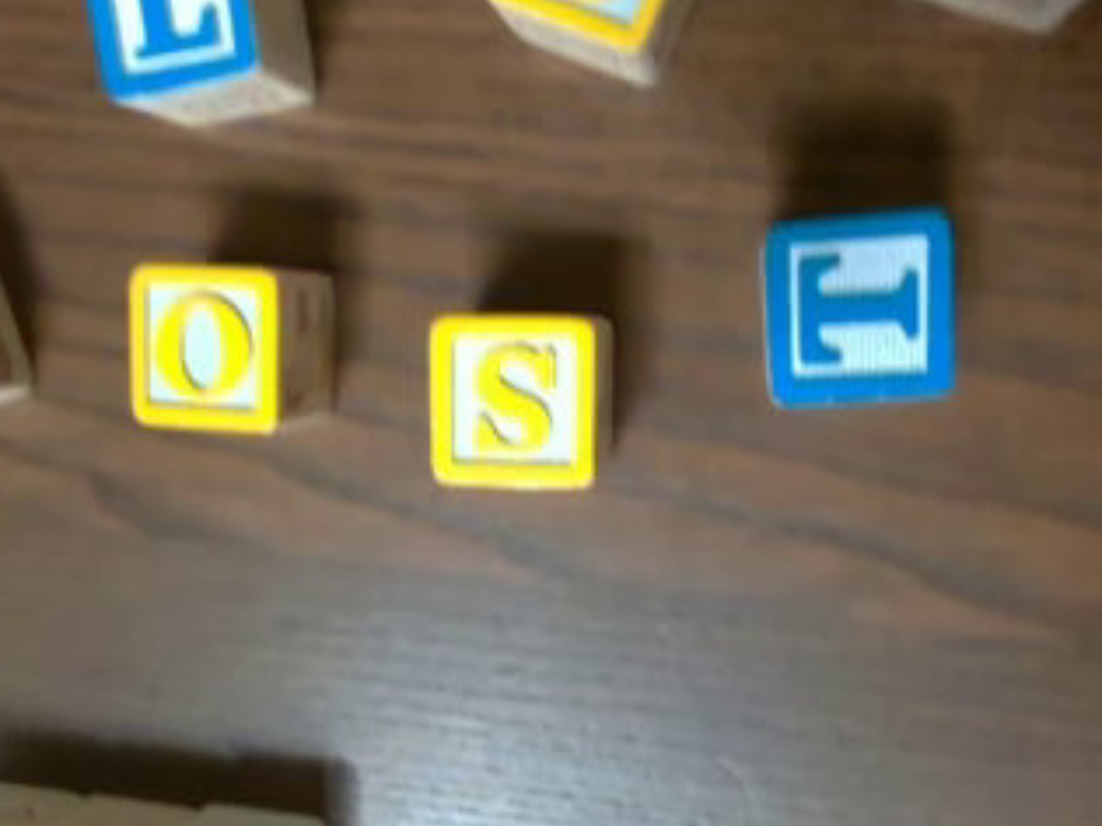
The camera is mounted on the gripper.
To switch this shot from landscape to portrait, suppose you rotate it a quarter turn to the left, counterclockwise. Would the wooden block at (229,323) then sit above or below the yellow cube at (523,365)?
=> below
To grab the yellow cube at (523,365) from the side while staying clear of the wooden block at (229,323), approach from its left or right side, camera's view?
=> right
